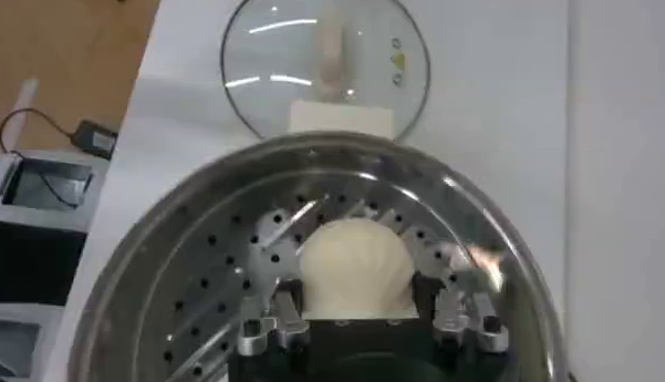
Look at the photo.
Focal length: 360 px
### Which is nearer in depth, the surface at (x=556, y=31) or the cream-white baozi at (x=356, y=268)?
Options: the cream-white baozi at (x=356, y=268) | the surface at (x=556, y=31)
the cream-white baozi at (x=356, y=268)

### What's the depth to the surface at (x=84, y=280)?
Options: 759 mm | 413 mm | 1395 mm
413 mm

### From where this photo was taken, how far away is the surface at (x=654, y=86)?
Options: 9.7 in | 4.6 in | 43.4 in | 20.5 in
20.5 in

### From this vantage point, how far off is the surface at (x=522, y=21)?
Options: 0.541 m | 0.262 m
0.541 m

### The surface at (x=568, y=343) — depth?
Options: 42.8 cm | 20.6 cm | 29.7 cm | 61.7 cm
42.8 cm

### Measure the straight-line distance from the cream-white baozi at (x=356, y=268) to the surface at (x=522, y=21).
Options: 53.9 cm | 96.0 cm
53.9 cm

